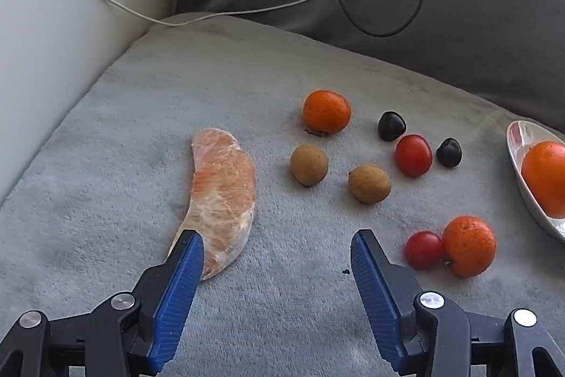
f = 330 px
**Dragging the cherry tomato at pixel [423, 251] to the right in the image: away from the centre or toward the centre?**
away from the centre

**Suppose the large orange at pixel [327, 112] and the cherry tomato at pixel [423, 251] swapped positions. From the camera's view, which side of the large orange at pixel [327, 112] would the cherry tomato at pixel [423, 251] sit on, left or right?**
left

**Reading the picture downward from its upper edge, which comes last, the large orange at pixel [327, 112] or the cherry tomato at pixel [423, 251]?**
the cherry tomato

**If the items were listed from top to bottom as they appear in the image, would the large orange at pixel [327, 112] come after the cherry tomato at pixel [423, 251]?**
no

